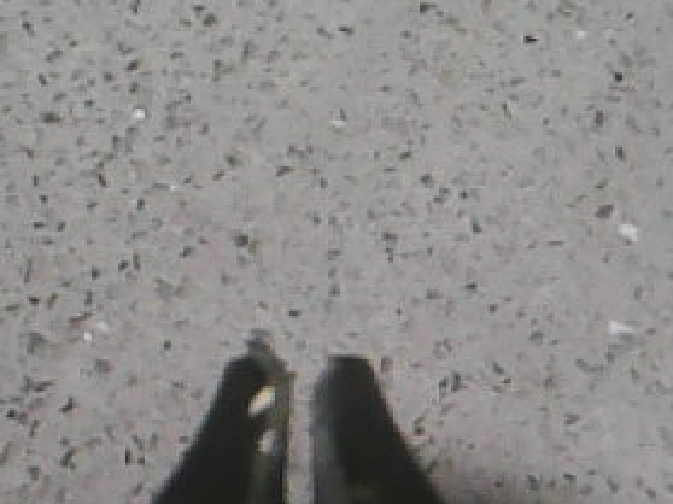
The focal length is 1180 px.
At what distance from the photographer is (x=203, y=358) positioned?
0.677 ft

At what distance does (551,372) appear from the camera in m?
0.219

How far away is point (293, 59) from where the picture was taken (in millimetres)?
231

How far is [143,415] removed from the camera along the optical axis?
0.201 m

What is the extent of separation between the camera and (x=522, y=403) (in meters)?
0.216

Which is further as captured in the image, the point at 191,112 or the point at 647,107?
the point at 647,107

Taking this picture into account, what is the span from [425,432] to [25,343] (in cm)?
7.0

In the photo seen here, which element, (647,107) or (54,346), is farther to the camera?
(647,107)

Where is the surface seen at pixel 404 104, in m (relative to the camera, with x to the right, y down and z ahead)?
(0.013, -0.029, 0.232)

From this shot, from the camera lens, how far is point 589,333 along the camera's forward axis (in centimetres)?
22.3

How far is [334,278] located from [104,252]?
0.136ft

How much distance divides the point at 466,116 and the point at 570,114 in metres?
0.022

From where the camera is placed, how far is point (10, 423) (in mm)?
197

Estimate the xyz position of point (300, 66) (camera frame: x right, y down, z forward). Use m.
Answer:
(-0.007, -0.037, 0.230)

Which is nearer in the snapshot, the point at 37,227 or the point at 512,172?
the point at 37,227

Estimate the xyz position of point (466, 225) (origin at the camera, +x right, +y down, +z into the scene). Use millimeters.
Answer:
(25, -5, 226)

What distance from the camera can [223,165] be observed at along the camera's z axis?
8.64 inches

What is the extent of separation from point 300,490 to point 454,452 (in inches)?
4.76

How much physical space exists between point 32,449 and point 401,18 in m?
0.110

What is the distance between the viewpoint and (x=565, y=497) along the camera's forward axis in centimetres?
21.2
